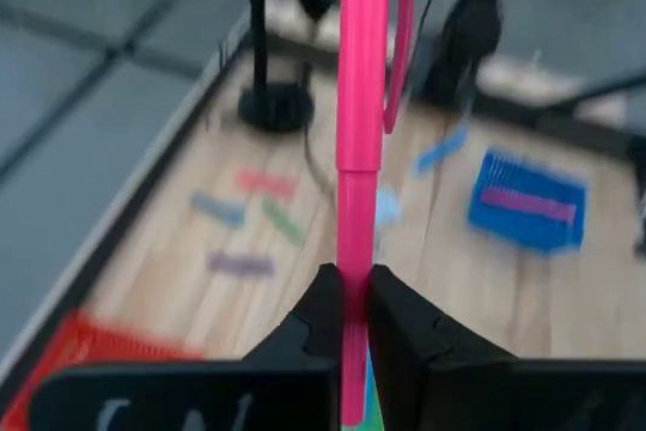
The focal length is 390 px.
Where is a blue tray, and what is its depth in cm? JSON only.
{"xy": [542, 234], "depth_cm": 52.8}
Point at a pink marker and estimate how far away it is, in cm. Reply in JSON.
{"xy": [359, 76], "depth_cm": 8.9}
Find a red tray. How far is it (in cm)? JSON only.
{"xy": [85, 343], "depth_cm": 42.4}
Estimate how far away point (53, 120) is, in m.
1.675
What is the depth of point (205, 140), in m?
0.610
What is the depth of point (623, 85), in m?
0.570
